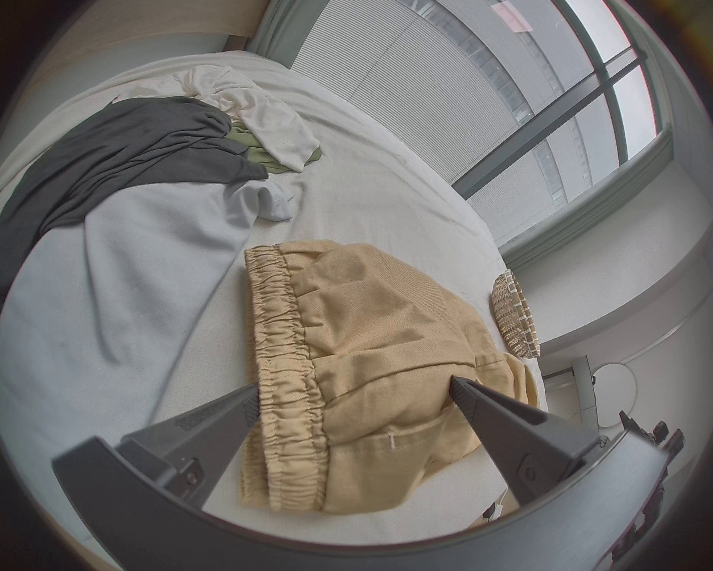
1. What's farther from the viewpoint: pixel (423, 238) or pixel (481, 224)? Reply in plain English.
Of pixel (423, 238) and pixel (481, 224), the more distant from the viewpoint is pixel (481, 224).
2. Looking at this photo, would you say pixel (233, 266) is nearer to the camera than pixel (500, 231)?
Yep.
3. Depth to pixel (439, 170), please. In millimeters, please. Reply in plain English.
Relative to the camera, pixel (439, 170) sits at a depth of 1168 millimetres.
4. nearer the camera? pixel (186, 205) or pixel (232, 138)
Reply in plain English.
Weighing pixel (186, 205) against pixel (232, 138) for camera distance, the nearer is pixel (186, 205).
